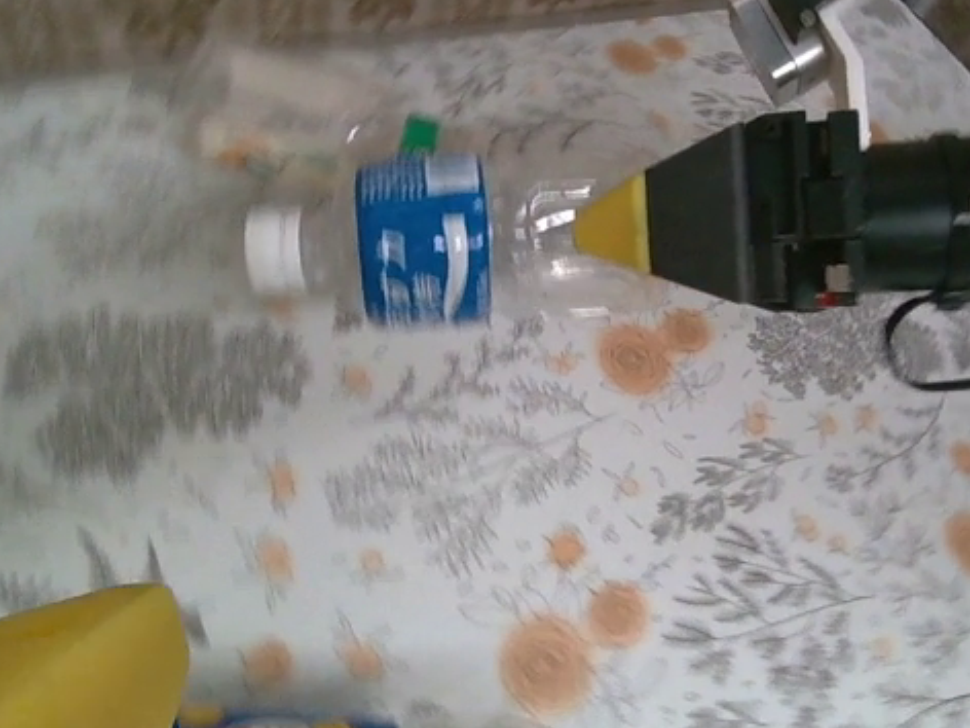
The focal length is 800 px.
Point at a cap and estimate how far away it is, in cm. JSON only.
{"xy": [274, 247], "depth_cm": 29.4}
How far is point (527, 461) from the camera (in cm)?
40.2
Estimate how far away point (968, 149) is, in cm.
27.9
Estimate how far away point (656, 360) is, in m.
0.458
